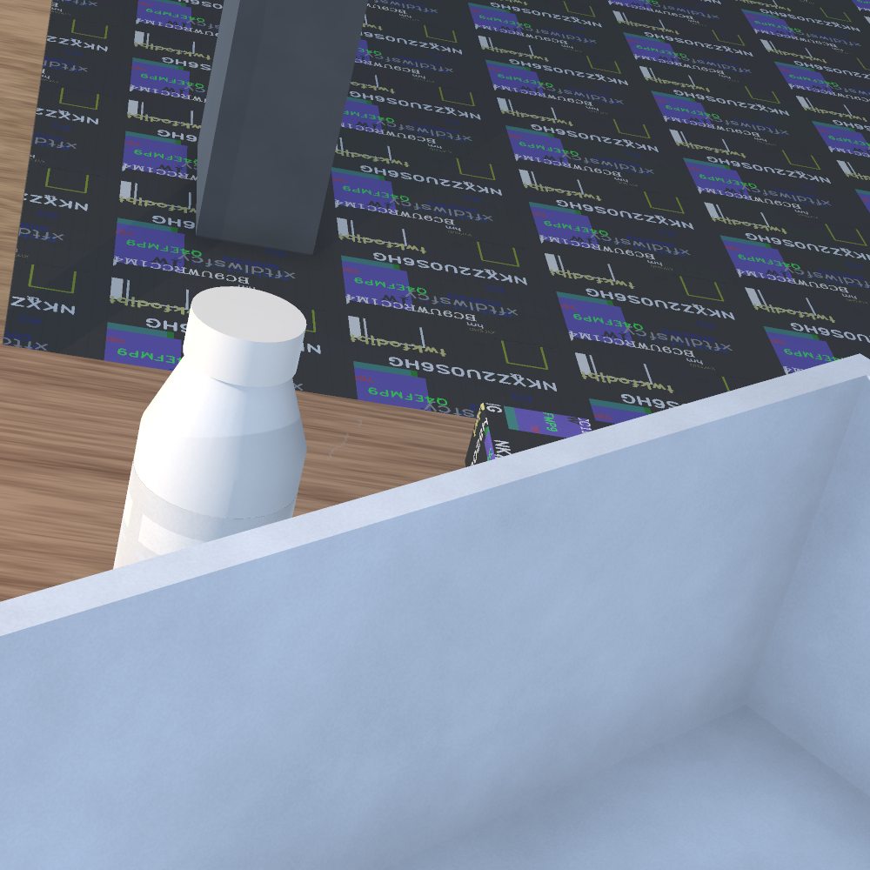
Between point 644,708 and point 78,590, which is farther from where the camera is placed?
point 644,708

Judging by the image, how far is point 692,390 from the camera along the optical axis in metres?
2.39

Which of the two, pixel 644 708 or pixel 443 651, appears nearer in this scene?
pixel 443 651

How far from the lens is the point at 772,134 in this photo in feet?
10.51

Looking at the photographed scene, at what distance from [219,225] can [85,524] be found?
178.7 cm

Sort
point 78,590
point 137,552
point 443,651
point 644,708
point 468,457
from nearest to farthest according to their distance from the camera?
1. point 78,590
2. point 443,651
3. point 137,552
4. point 644,708
5. point 468,457

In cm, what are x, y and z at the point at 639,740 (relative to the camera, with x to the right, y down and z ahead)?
(5.9, 8.8, 62.2)

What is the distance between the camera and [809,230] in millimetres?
2896

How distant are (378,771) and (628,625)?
0.294ft

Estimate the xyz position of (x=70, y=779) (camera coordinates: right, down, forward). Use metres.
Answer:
(-0.076, 0.072, 0.447)

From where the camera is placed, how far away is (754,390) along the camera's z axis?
57.9 centimetres

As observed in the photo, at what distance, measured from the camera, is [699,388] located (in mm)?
2397

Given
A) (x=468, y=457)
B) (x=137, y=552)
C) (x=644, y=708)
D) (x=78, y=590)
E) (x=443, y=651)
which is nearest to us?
(x=78, y=590)

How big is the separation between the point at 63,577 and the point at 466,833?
0.15 metres

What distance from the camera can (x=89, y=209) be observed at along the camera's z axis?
2.44 metres

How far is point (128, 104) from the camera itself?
8.984 feet

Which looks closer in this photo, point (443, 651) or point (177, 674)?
point (177, 674)

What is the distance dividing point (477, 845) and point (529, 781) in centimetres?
2.5

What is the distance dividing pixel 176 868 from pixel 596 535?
0.445 ft

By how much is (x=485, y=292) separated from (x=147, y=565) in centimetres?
205.9

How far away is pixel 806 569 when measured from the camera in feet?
2.08

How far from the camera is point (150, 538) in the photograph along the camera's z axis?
0.56m

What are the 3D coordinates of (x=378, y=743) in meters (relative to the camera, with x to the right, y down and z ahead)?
(-0.014, 0.075, 0.524)
